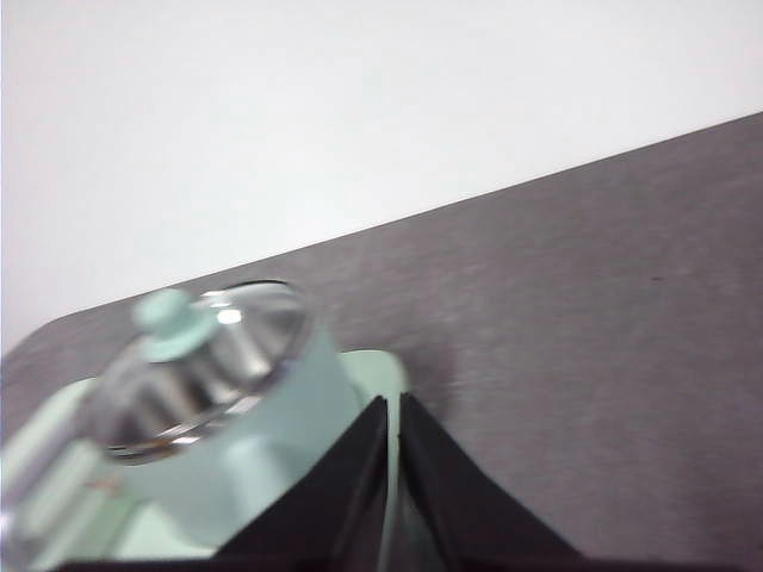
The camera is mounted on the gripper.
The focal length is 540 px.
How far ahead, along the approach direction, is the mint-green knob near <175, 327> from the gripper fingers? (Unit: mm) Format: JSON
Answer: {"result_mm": 182}
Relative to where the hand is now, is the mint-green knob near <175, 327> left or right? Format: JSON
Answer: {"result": "left"}
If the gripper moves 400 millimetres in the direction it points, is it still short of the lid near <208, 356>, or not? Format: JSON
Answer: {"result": false}
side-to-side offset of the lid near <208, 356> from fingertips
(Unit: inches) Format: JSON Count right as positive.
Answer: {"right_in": -4.5}
